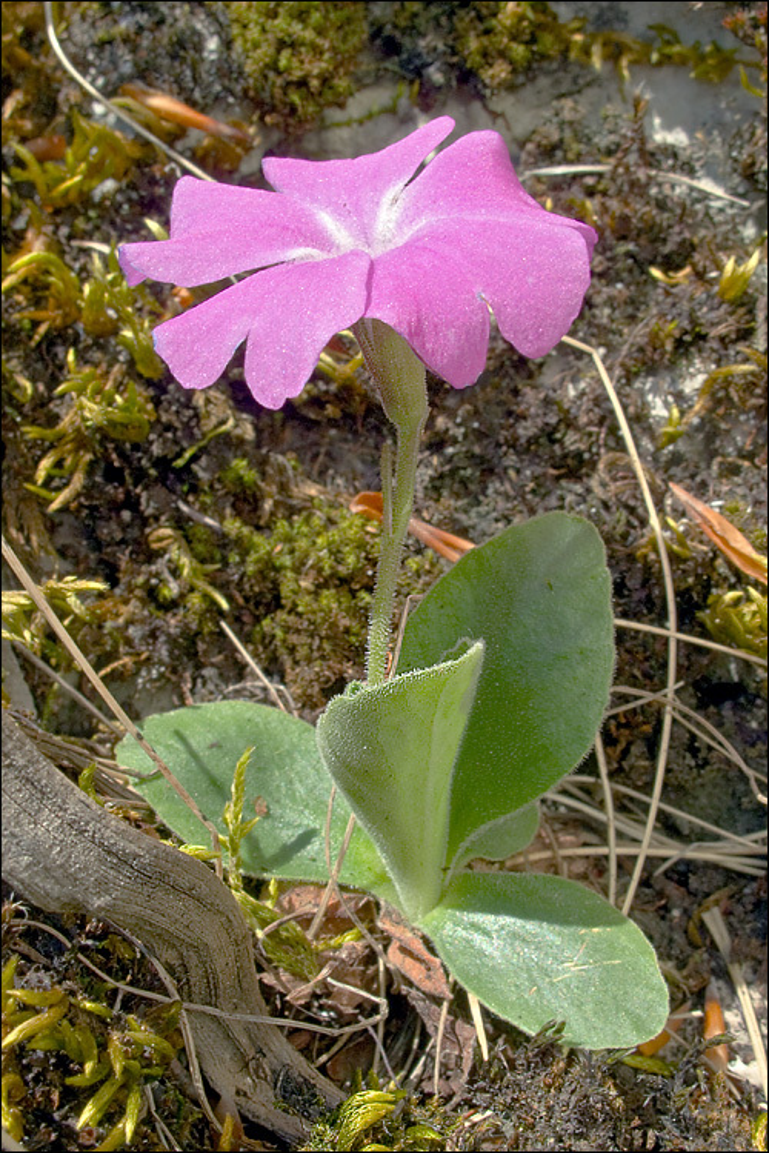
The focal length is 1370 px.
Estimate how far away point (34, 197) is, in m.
0.111
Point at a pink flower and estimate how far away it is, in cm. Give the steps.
Position in the image: (365, 260)
Edges: (129, 283), (591, 242)
Span in the image = √((591 - 129)² + (283 - 242)²) = 464 px
Actual span ≈ 2.3 cm
Depth = focal length · actual span / span in the image = 1370 · 2.3 / 464 = 6.8 cm
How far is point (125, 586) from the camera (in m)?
0.101
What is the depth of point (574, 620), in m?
0.083
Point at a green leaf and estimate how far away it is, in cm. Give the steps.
Position in the image: (522, 660)
Edges: (451, 857), (546, 515)
Span in the image = √((546 - 451)² + (857 - 515)²) = 355 px
Actual span ≈ 2.2 cm
Depth = focal length · actual span / span in the image = 1370 · 2.2 / 355 = 8.5 cm
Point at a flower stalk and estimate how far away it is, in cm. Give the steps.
Position in the image: (399, 489)
Edges: (380, 683), (396, 332)
Span in the image = √((396 - 380)² + (683 - 332)²) = 351 px
Actual span ≈ 1.8 cm
Depth = focal length · actual span / span in the image = 1370 · 1.8 / 351 = 7.0 cm
